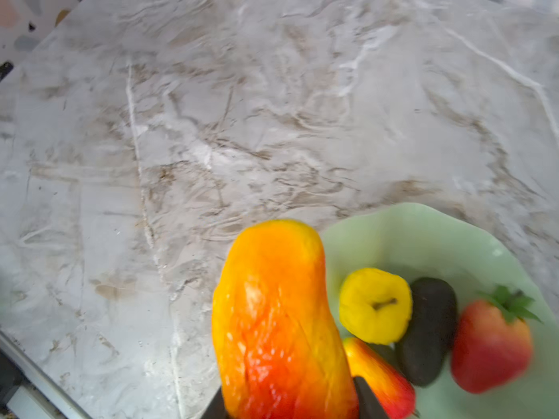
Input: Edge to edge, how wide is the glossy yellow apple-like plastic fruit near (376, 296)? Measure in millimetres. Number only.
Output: 59
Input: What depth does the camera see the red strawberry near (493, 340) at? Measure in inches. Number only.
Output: 8.1
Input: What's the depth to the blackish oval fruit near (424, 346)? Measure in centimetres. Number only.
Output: 22.9
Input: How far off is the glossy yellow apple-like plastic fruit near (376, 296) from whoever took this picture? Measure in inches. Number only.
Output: 8.9
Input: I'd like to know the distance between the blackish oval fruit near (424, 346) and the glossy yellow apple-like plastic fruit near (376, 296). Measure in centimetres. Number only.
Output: 5.9
